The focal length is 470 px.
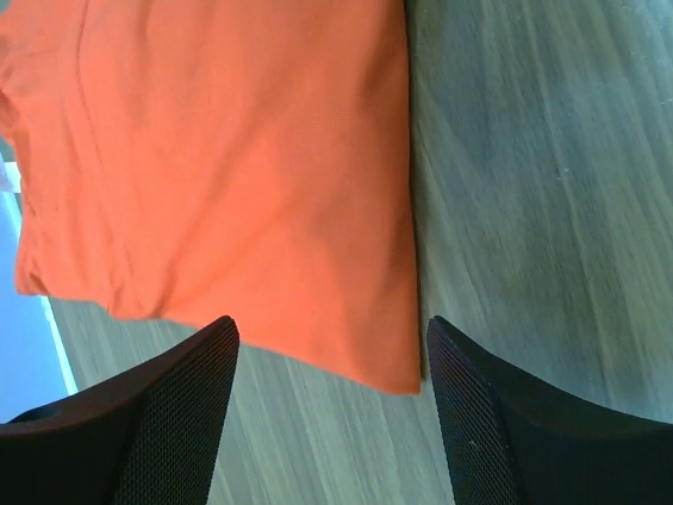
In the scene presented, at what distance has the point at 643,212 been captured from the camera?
12.4 centimetres

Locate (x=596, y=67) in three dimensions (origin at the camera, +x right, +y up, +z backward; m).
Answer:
(0.071, 0.050, -0.126)

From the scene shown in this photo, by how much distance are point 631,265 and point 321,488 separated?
0.189 metres

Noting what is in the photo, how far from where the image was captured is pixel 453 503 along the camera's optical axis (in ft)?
0.613

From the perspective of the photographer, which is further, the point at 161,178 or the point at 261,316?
the point at 161,178

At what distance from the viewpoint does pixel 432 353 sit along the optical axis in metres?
0.140

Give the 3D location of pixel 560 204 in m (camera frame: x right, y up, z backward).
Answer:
(0.067, 0.014, -0.138)

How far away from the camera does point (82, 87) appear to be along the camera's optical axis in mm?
255

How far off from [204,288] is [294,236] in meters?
0.082

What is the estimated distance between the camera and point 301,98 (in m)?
0.179

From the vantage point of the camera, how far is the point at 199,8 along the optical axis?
0.201 m

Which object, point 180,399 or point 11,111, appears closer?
point 180,399

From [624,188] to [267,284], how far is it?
14.9 centimetres

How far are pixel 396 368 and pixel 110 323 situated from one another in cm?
27.5

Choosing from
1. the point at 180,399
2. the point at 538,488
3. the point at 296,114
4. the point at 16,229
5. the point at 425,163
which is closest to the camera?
the point at 538,488

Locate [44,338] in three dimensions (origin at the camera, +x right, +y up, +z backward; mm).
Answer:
(-301, -89, -483)

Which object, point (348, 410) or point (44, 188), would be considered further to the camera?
point (44, 188)

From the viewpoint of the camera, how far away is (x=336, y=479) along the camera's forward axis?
9.06 inches

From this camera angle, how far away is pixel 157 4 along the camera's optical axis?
0.216 m

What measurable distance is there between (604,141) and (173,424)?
5.15 inches

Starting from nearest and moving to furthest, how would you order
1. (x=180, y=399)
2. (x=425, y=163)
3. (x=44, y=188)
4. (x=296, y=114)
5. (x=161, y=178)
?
(x=180, y=399)
(x=425, y=163)
(x=296, y=114)
(x=161, y=178)
(x=44, y=188)

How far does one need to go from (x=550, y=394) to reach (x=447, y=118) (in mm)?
102

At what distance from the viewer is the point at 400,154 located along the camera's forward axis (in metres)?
0.163
